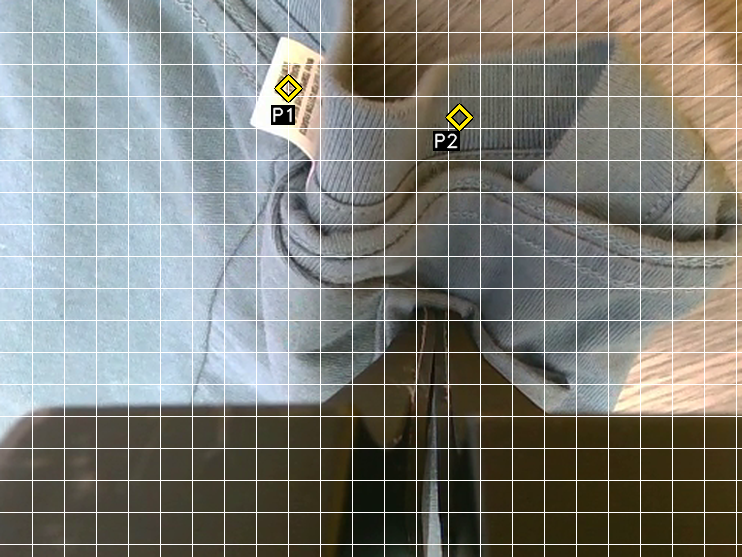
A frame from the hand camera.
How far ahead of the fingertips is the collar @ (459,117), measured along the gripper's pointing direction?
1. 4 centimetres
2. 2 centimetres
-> 2. 2 centimetres
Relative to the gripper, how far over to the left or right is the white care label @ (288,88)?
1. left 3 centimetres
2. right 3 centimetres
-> 1. left 3 centimetres
